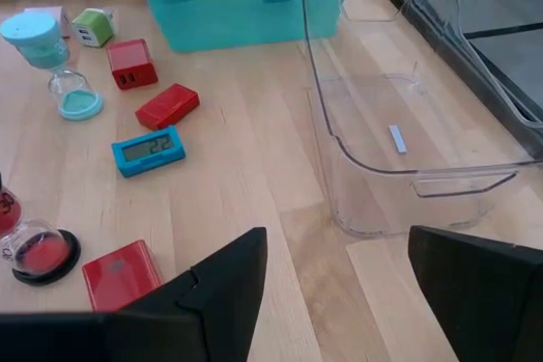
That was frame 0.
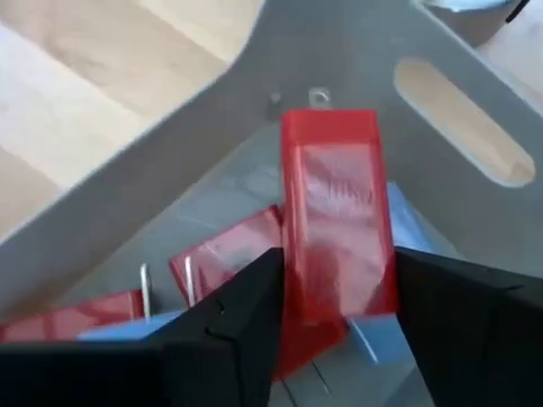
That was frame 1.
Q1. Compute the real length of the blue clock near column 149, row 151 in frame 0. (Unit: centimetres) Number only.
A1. 6.2

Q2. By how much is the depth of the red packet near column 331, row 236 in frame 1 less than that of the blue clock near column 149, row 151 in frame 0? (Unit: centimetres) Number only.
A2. 23.9

